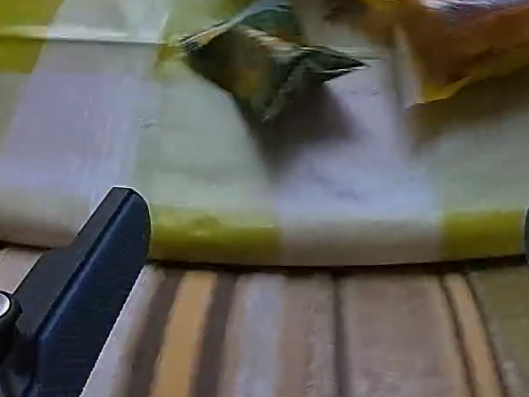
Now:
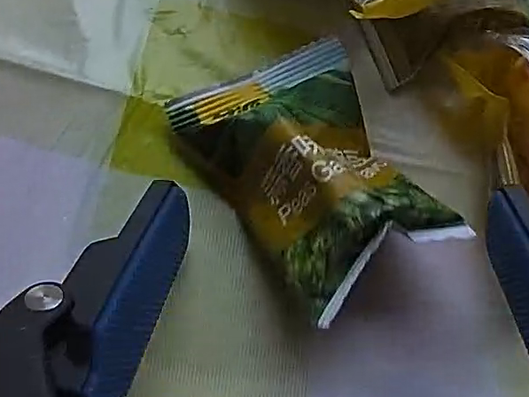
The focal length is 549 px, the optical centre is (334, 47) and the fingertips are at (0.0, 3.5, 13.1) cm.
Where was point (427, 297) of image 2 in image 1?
[363, 127]
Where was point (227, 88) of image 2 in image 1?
[215, 25]
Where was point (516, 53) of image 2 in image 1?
out of view
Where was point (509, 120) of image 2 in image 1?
[399, 12]
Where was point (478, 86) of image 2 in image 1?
out of view
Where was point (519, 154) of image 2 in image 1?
[407, 30]
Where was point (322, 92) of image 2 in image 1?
[271, 16]
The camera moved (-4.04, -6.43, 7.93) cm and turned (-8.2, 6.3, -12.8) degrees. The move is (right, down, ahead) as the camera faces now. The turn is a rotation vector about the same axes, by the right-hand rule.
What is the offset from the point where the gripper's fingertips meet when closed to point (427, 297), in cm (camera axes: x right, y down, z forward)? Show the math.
Same point in image 1: (363, 127)
Lens distortion: too large to triangulate
Depth by eye ≈ 13.1 cm
Right of the camera ≈ 2.4 cm
Down from the camera ≈ 6.5 cm
From the fingertips = (right, down, depth) - fingertips = (2.4, 6.5, 13.1) - (0.0, 3.5, 13.1) = (2.4, 3.0, 0.0) cm
Between the fingers? no
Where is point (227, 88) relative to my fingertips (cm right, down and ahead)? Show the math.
Same point in image 1: (215, 25)
Lens distortion: small
Without the rotation = (215, 25) rotated by (8.2, -6.3, 12.8) degrees = (165, -90)
Disparity in y = -90 - 88 = -178 px
Pixels from centre = -90 - 47 = -137 px
Depth = (focal length · move down - pixels from centre · move ahead) / disparity = (549 · (-6.43) - (-137) · 7.93) / (-178) = (-3530.07 - (-1086.41)) / (-178) = -2443.66 / (-178) = 13.7 cm
Right of the camera = (x - centre x) · depth / focal length = (227 - 334) · 13.7 / 549 = -2.7 cm
Down from the camera = (y - centre y) · depth / focal length = (88 - 47) · 13.7 / 549 = 1.0 cm
From the fingertips = (right, down, depth) - fingertips = (-2.7, 1.0, 13.7) - (0.0, 3.5, 13.1) = (-2.7, -2.5, 0.6) cm
Between the fingers? no
